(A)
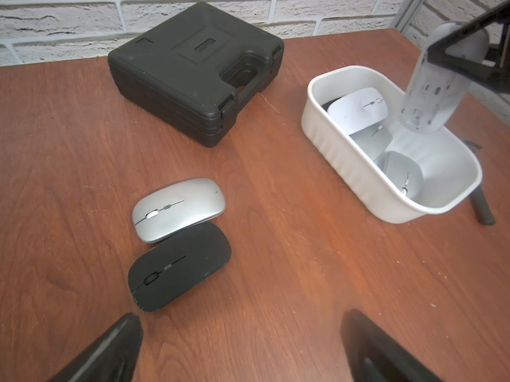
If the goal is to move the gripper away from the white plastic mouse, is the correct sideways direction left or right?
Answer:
left
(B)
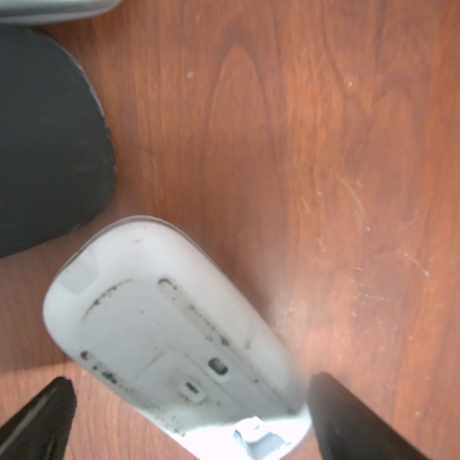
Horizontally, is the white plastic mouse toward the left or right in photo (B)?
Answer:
left
